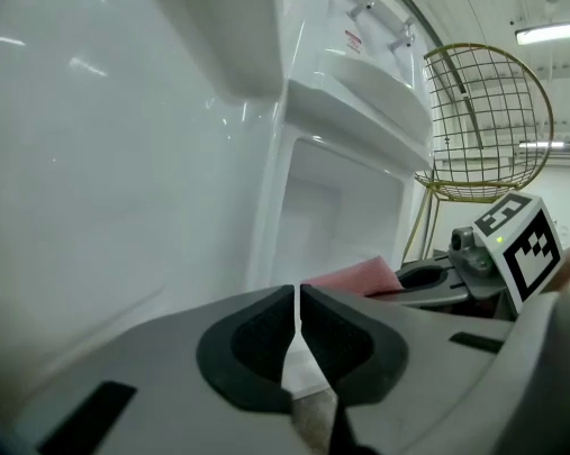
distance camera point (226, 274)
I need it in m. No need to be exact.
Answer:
0.13 m
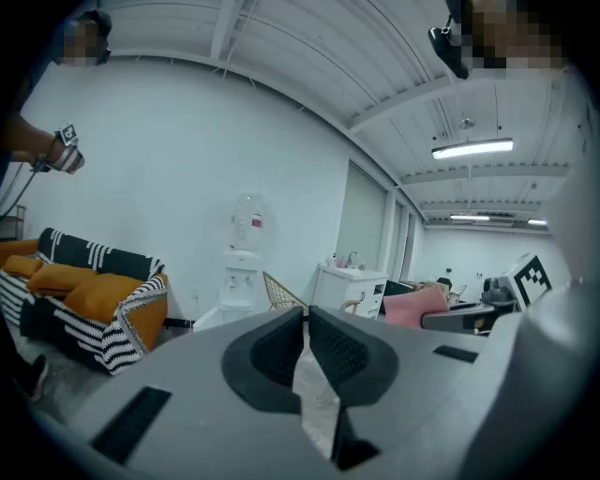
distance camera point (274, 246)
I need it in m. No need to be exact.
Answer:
1.41 m
